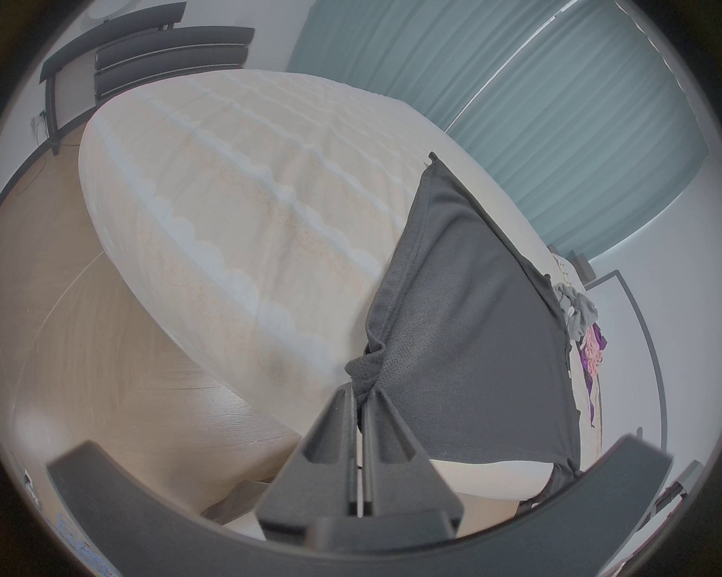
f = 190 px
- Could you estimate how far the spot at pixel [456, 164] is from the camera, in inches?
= 20.6
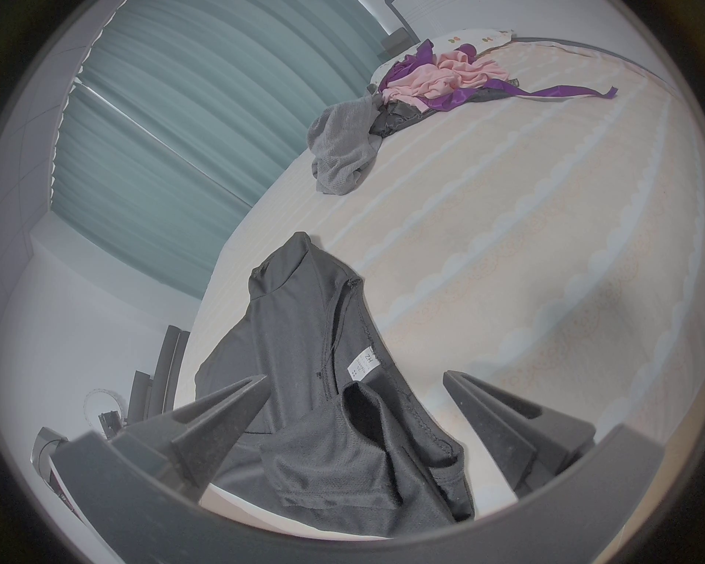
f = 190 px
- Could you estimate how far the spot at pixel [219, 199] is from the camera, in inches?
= 53.7
